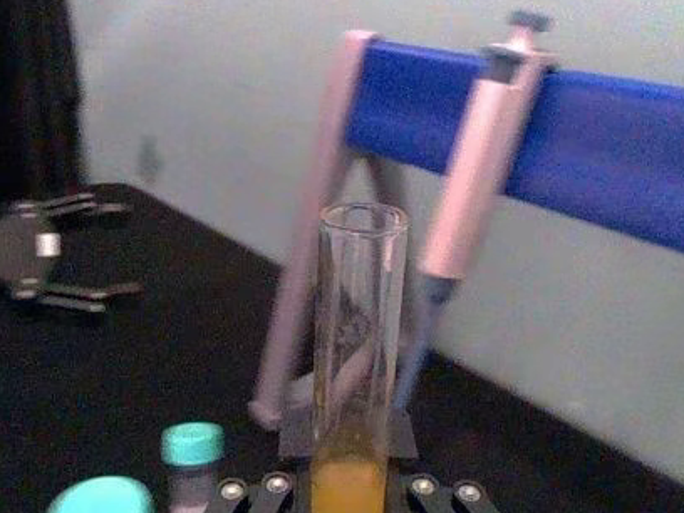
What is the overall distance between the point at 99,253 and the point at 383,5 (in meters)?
0.414

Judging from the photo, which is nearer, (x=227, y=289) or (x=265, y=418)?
(x=265, y=418)

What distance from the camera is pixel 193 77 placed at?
75.7cm

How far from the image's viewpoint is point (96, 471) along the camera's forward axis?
428 millimetres

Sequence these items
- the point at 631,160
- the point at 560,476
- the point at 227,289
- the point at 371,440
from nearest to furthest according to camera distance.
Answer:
the point at 371,440, the point at 631,160, the point at 560,476, the point at 227,289

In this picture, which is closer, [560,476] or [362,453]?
[362,453]

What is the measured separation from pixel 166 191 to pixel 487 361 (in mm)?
511

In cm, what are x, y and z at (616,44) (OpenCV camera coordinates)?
(16.8, -13.0, 40.4)

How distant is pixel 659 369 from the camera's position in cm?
44.3

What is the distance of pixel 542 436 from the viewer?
19.01 inches

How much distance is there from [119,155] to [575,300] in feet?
2.321

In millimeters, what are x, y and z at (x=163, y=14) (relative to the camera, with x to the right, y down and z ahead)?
(-213, -290, 764)

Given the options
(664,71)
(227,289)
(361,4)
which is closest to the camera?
(664,71)

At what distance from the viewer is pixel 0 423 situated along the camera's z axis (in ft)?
1.524

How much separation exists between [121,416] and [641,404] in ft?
1.191

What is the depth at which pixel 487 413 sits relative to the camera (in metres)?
0.506

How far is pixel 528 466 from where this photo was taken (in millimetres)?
455

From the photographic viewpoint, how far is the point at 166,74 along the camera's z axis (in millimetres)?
795

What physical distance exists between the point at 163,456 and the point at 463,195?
0.886ft

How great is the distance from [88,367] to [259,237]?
0.266 metres

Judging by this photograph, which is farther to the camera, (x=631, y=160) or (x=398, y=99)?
(x=398, y=99)

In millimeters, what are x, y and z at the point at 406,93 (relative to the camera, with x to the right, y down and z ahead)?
(38, -96, 385)

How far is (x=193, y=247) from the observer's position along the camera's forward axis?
29.64 inches
